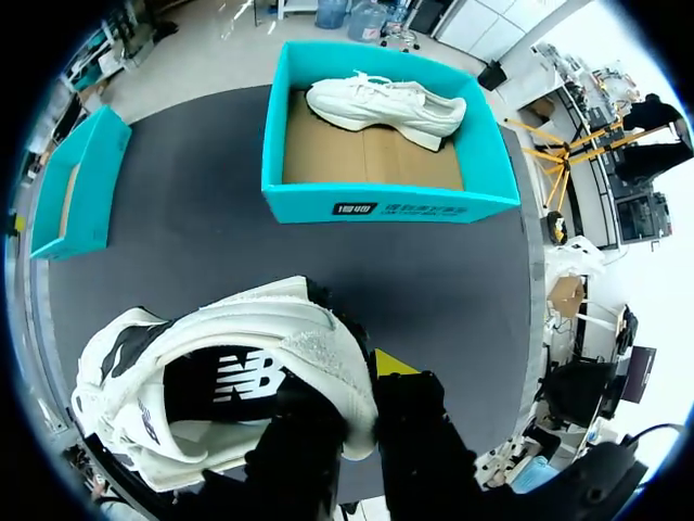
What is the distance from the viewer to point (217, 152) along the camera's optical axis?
31.6 centimetres

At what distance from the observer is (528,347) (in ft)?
1.537

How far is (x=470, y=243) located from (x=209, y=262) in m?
0.481

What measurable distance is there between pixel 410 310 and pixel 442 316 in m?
0.071

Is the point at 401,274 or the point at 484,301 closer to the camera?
the point at 401,274

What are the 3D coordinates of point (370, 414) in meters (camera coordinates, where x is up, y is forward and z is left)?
(-0.053, 0.070, -0.003)

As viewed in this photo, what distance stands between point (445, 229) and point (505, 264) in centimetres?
18.7

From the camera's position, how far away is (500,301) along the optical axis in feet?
1.446

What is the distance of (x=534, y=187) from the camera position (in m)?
1.553

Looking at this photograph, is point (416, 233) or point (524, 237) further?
point (524, 237)

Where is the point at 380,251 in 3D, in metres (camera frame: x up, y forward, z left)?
(0.027, 0.378, -0.030)

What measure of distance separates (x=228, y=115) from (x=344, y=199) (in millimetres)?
338

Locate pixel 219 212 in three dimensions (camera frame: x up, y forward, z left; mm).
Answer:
(92, 317, 236)

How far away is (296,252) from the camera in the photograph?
34.6 cm

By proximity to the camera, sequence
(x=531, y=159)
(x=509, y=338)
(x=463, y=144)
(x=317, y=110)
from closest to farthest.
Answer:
(x=317, y=110), (x=463, y=144), (x=509, y=338), (x=531, y=159)

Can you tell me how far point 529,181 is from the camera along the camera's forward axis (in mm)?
500

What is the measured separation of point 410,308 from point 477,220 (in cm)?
23.9

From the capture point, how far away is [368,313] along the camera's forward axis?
369mm

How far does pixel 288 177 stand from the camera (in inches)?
13.55

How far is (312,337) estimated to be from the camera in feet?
0.251

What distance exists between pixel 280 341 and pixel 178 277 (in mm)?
361

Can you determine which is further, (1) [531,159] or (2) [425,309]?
(1) [531,159]

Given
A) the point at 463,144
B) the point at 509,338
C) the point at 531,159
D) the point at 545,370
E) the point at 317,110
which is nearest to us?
the point at 317,110
